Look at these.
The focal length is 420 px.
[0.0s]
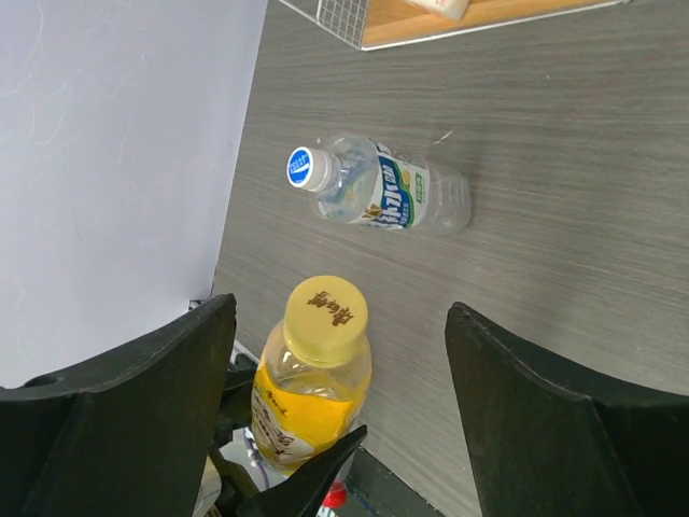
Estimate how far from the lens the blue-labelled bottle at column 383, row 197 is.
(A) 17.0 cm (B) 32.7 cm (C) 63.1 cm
(B)
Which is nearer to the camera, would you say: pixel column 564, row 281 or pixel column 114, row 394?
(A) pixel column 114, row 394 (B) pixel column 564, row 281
(A)
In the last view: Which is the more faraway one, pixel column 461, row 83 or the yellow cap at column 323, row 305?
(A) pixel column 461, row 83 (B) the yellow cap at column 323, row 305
(A)
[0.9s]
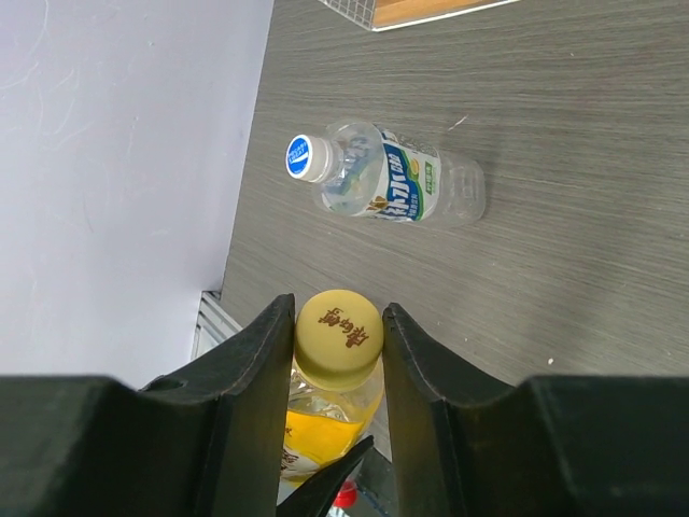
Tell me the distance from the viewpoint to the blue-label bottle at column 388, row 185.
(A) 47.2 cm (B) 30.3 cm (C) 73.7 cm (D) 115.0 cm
(B)
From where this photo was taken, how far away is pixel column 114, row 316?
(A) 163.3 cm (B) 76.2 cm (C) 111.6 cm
(B)
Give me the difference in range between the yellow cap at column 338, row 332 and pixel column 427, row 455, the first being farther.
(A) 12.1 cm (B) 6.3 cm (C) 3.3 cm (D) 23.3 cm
(B)
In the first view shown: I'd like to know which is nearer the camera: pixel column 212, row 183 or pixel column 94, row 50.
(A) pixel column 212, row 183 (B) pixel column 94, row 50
(B)
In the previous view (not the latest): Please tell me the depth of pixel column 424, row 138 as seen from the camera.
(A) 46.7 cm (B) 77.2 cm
(A)
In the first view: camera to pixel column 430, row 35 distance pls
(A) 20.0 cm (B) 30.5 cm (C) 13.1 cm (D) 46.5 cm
(D)
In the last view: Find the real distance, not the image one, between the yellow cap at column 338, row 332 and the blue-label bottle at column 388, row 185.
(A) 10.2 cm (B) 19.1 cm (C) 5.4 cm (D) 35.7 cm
(B)
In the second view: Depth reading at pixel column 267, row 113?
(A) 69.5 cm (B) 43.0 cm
(A)
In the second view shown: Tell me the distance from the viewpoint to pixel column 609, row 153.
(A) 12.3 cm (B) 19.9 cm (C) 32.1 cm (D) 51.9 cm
(C)
